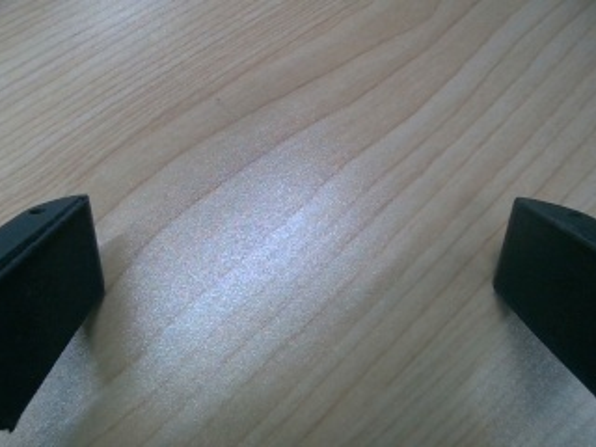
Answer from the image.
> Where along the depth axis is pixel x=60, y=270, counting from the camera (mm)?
69
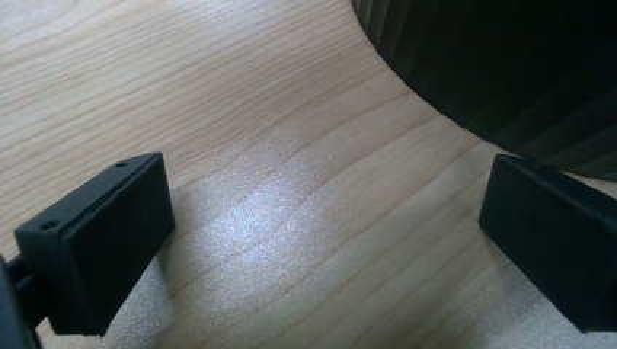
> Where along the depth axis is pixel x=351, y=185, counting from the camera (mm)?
100
